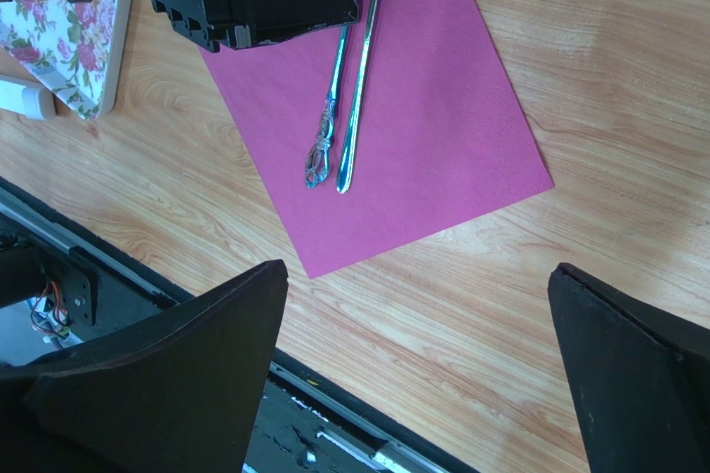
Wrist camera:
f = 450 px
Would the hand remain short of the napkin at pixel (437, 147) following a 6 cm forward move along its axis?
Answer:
Yes.
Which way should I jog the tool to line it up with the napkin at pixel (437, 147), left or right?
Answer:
My answer: right.
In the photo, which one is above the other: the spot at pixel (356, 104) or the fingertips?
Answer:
The spot at pixel (356, 104) appears above the fingertips in the photo.
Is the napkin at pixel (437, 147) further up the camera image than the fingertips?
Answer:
Yes.
